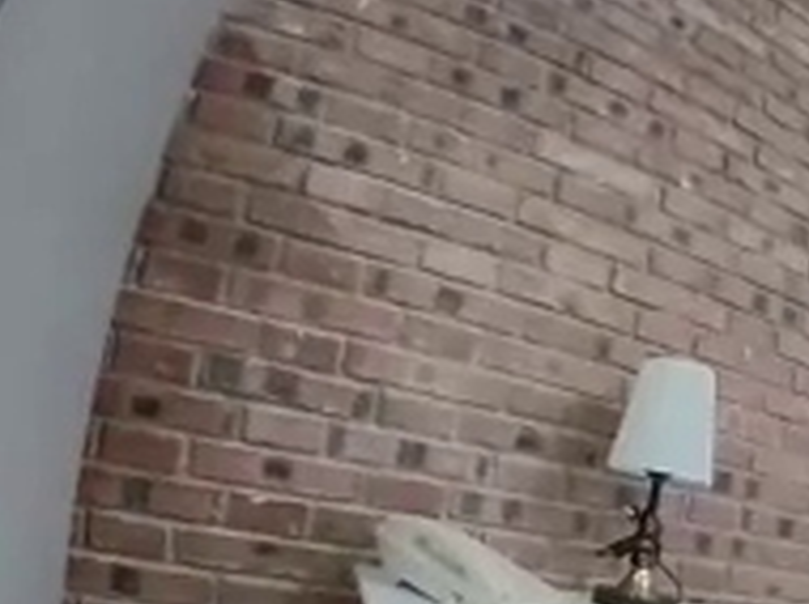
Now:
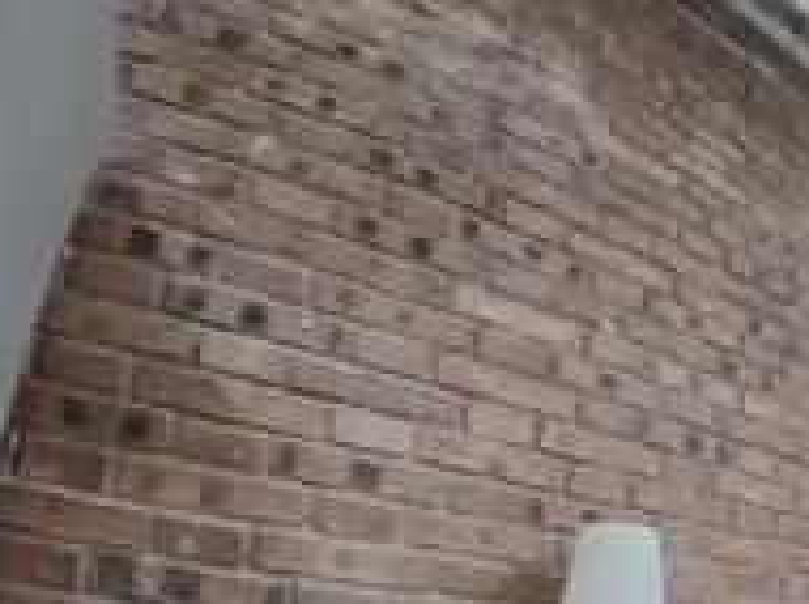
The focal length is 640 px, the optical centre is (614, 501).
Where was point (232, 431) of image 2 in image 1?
[332, 254]
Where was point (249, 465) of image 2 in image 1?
[346, 284]
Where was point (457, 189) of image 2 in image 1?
[548, 45]
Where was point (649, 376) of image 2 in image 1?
[722, 234]
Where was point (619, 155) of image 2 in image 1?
[708, 21]
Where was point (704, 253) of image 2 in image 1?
[788, 121]
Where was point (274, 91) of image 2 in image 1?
out of view
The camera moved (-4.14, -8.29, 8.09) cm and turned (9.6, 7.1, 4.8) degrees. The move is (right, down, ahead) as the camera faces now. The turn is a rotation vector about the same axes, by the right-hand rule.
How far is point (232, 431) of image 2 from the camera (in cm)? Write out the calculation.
Match in image 1: (332, 254)
Lens distortion: too large to triangulate
Estimated depth ≈ 71.2 cm
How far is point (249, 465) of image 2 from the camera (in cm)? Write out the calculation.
Match in image 1: (346, 284)
Lens distortion: too large to triangulate
Estimated depth ≈ 72.2 cm
